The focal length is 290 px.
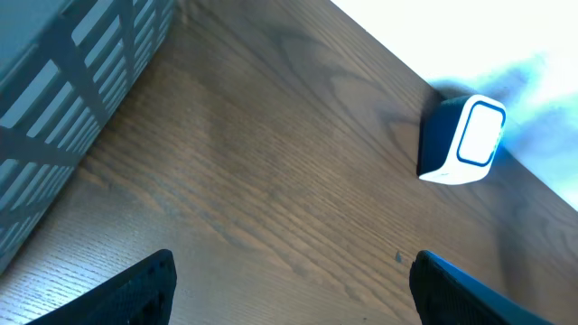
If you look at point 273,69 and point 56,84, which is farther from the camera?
point 273,69

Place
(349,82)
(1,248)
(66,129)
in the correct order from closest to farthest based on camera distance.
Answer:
(66,129) < (1,248) < (349,82)

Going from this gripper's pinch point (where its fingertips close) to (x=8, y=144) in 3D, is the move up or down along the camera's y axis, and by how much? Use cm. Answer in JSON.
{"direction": "up", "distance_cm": 4.0}

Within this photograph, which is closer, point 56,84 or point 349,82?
point 56,84

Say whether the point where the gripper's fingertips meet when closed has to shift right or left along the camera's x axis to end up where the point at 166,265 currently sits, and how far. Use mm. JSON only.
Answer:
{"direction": "left", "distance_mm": 40}

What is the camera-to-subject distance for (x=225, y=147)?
1.093 ft

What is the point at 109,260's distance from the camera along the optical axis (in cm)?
27.8

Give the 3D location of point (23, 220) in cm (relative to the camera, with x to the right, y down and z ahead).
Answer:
(-17.6, 3.8, 19.1)

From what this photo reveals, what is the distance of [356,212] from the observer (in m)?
0.397

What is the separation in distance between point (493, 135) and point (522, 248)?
282 millimetres

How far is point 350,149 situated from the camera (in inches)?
15.86

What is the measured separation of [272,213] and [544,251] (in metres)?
0.576

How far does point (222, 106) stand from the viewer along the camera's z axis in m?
0.336

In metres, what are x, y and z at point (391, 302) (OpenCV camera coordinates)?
(0.140, 0.196, 0.408)

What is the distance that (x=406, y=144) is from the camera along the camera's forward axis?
1.464 ft

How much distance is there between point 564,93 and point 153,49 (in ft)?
1.661

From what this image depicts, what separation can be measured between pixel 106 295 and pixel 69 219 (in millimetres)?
261

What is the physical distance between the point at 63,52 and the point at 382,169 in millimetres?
386

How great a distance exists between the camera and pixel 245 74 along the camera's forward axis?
350 millimetres

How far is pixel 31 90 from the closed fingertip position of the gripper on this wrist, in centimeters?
10.7

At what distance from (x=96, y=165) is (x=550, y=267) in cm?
78.6

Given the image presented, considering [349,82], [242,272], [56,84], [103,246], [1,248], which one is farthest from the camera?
[349,82]

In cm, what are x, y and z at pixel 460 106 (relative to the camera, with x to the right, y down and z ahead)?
(22.7, -7.6, 39.1)

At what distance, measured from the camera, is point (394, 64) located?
0.451 m

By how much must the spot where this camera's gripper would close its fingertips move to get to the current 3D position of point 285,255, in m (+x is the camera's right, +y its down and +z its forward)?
(-0.006, 0.077, 0.256)

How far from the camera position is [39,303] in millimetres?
254
